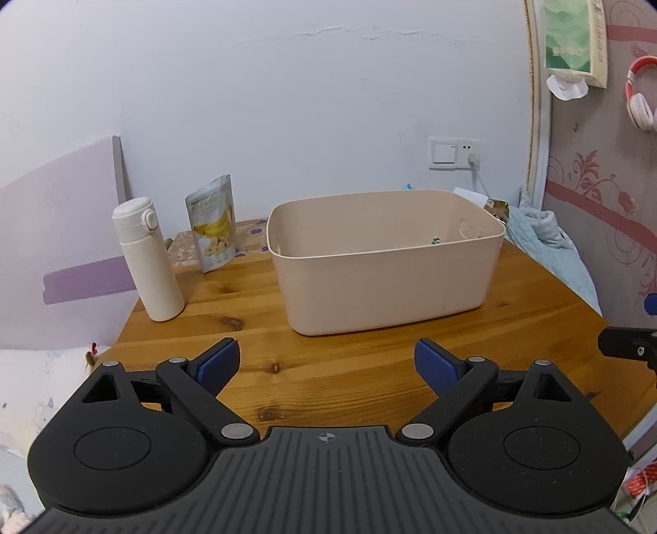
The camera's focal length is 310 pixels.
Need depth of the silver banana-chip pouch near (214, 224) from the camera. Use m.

0.515m

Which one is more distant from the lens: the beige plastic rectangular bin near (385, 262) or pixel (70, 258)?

Pixel (70, 258)

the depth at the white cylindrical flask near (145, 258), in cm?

36.0cm

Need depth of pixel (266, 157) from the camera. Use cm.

68.6cm

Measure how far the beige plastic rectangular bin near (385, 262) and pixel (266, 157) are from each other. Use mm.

507mm

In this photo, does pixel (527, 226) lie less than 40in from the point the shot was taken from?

Yes

